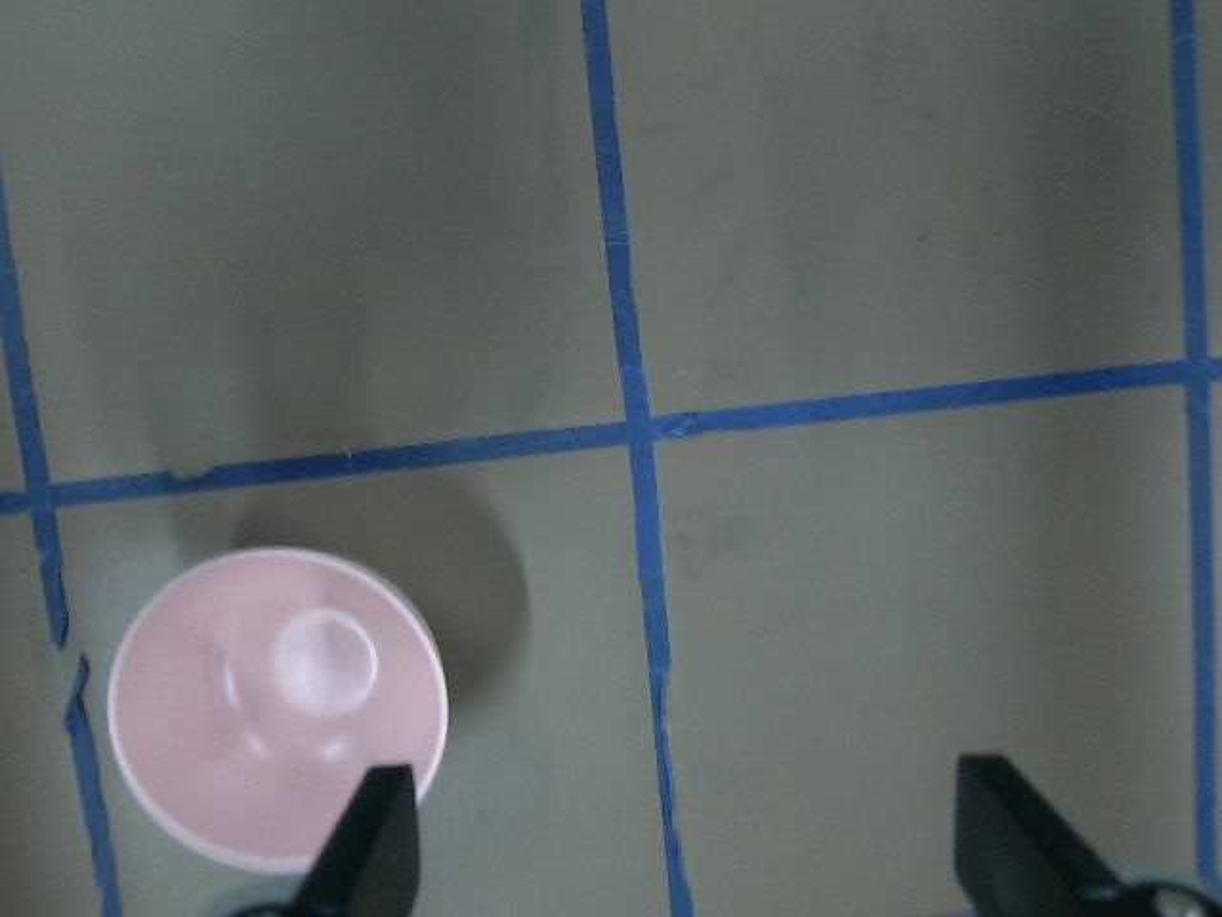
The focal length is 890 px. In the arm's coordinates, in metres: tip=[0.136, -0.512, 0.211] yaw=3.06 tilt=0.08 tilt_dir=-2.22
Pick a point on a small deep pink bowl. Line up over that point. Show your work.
Small deep pink bowl: pixel (277, 673)
Going straight down, the gripper lands at: (626, 584)
Gap right in the image ≈ -0.145 m
Gap up in the image ≈ -0.033 m
Image right, in the arm's axes = (cos(yaw), sin(yaw)) = (cos(3.06), sin(3.06)) = (-0.997, 0.082)
Image up, in the arm's axes = (-sin(yaw), cos(yaw)) = (-0.082, -0.997)
Move = gap right · image right + gap up · image up = -0.145 · (-0.997, 0.082) + (-0.033) · (-0.082, -0.997) = (0.147, 0.021) m
New position = tip + move = (0.136, -0.512) + (0.147, 0.021) = (0.283, -0.491) m
Distance to move = √(0.147² + 0.021²) = 0.148 m
Lined up before moving (within 0.02 m)? 0.148 ≥ 0.02, so no
